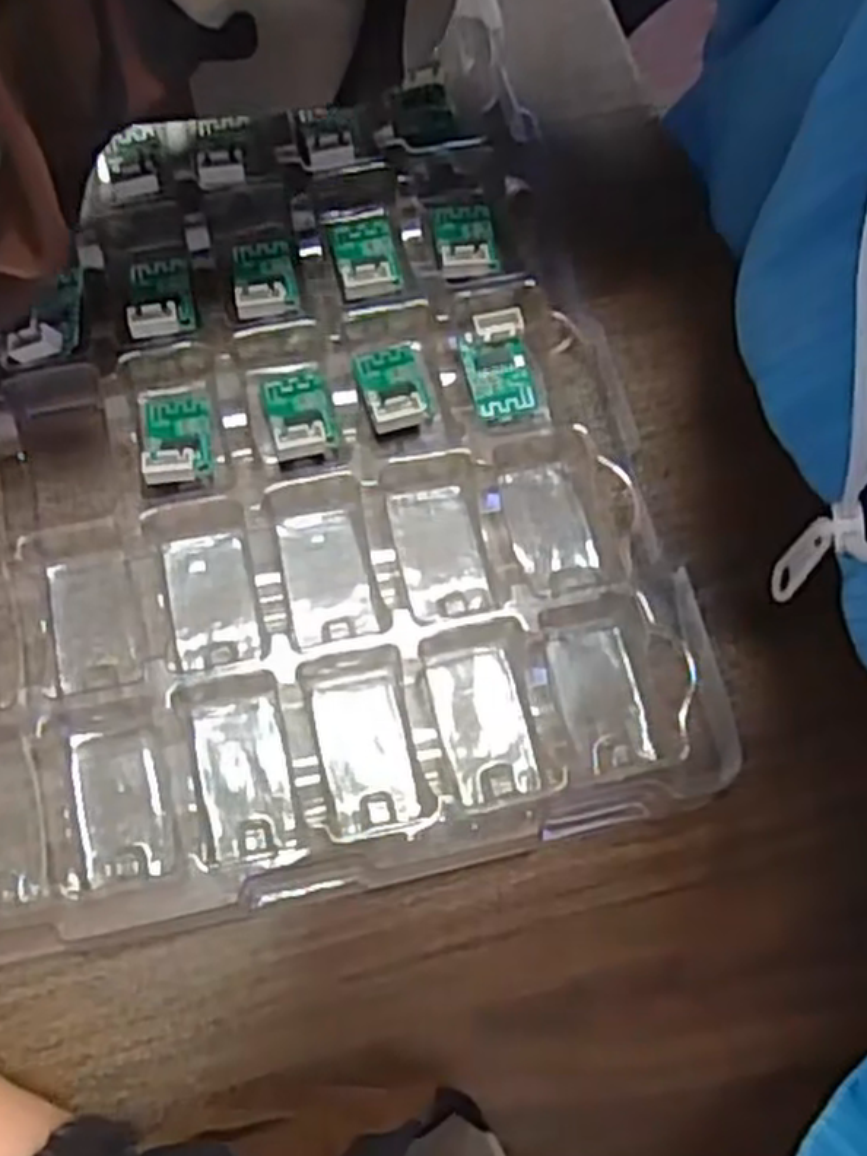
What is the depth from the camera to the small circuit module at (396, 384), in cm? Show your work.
Opposite edges: (382, 347), (405, 432)
True span across the line of sight ≈ 2.4 cm
Apparent span = sqrt((405 - 382)^2 + (432 - 347)^2) = 88 px
Focal length ≈ 1050 px
Distance = focal length * true span / apparent span = 1050 * 2.4 / 88 = 28.6 cm
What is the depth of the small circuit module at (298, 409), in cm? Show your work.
Opposite edges: (287, 370), (309, 459)
True span across the line of sight ≈ 2.5 cm
Apparent span = sqrt((309 - 287)^2 + (459 - 370)^2) = 92 px
Distance = focal length * true span / apparent span = 1050 * 2.5 / 92 = 28.5 cm
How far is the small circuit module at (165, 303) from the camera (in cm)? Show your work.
Opposite edges: (160, 256), (160, 338)
True span across the line of sight ≈ 2.3 cm
Apparent span = 338 - 256 = 82 px
Distance = focal length * true span / apparent span = 1050 * 2.3 / 82 = 29.5 cm
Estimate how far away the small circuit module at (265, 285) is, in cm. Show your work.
Opposite edges: (264, 239), (264, 320)
True span across the line of sight ≈ 2.3 cm
Apparent span = 320 - 239 = 81 px
Distance = focal length * true span / apparent span = 1050 * 2.3 / 81 = 29.8 cm
